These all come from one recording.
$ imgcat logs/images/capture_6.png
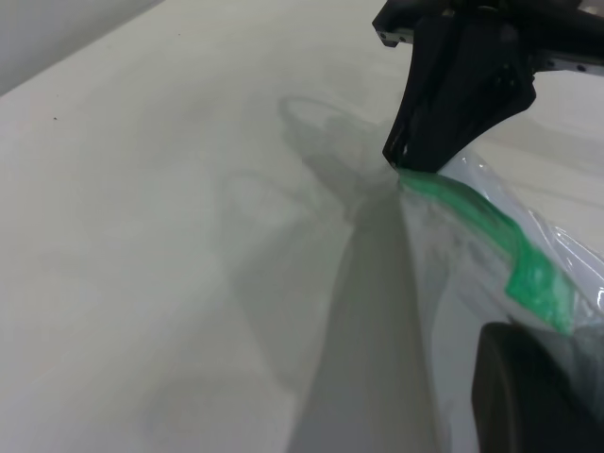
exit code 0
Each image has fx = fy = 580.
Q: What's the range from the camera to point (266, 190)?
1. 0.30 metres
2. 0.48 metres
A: 1
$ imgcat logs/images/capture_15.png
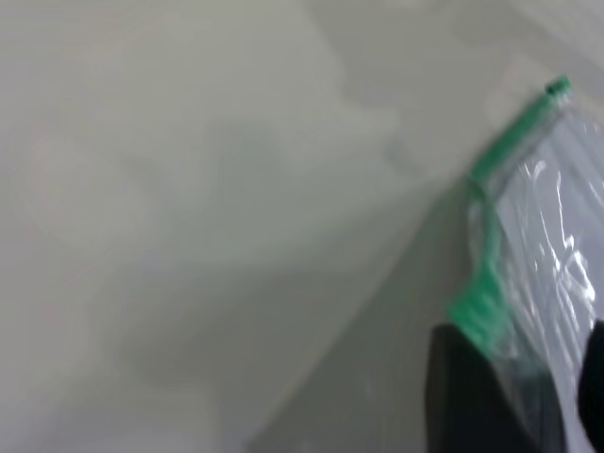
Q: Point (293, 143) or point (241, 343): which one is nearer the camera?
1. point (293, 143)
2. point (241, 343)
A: 2
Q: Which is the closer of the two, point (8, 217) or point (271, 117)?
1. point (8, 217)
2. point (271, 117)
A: 1
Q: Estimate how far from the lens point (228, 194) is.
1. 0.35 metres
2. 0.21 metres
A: 2
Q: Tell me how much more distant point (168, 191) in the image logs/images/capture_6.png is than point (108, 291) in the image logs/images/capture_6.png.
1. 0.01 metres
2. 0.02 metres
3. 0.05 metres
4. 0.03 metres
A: 3
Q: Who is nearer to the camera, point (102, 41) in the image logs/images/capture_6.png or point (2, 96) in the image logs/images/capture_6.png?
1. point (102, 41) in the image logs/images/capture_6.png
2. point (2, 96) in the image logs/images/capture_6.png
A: 2
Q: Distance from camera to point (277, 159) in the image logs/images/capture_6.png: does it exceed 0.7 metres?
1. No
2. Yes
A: 1
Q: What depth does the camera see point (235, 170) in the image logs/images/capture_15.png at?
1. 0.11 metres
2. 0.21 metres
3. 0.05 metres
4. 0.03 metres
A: 2
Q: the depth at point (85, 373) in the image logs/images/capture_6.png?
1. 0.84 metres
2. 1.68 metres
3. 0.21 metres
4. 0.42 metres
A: 3
